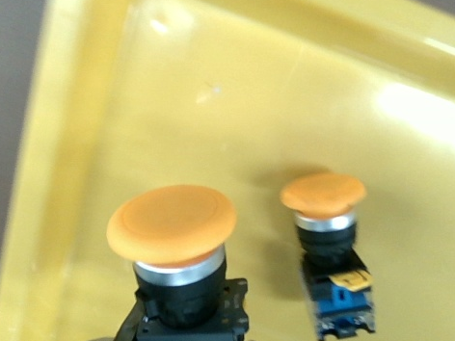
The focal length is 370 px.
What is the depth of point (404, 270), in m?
0.215
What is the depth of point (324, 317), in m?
0.186
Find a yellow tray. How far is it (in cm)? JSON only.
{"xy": [236, 74], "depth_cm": 18.2}
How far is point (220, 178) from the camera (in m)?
0.198
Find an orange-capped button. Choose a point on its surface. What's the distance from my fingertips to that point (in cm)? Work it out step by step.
Where the fingertips would meet: pixel (202, 323), depth ≈ 16.4 cm
Orange-capped button: pixel (172, 224), depth ≈ 12.2 cm
Forward = object depth - fingertip depth = 12.2 - 16.4 = -4.2 cm
Right of the fingertips ≈ -0.7 cm
Down from the fingertips ≈ -4.8 cm
Straight-line distance = sqrt(forward^2 + right^2 + down^2) = sqrt((-4.2)^2 + (-0.7)^2 + (-4.8)^2) = 6.4 cm
